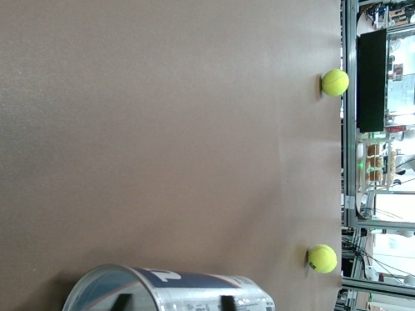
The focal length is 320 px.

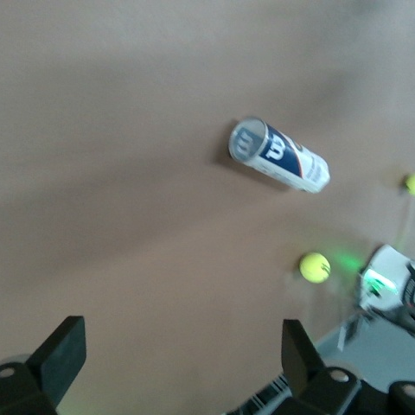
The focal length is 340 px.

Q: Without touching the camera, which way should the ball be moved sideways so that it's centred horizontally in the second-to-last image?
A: left
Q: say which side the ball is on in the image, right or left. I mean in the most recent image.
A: right
